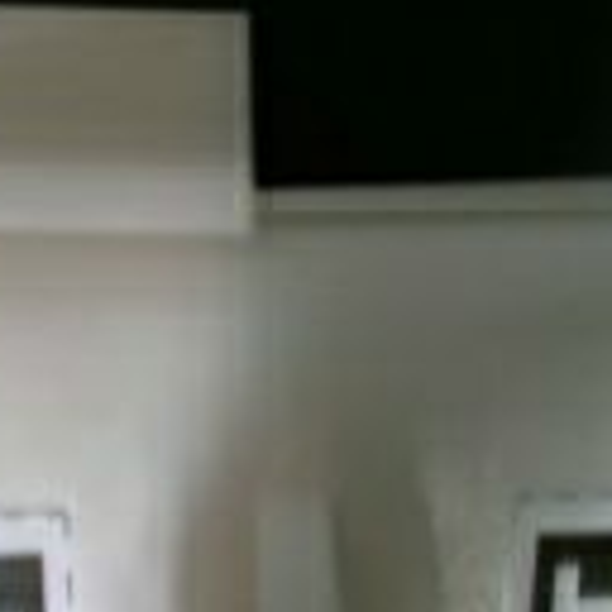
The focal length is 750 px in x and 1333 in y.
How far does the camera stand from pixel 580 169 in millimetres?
136

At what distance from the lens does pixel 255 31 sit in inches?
5.01

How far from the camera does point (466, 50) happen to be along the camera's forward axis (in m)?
0.13

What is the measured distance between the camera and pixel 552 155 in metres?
0.14

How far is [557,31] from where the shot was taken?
0.429 ft

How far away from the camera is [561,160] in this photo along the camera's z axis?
135mm

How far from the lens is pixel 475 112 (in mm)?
132

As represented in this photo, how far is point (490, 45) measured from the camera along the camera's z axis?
0.428ft

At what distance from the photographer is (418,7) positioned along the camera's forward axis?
12.8cm
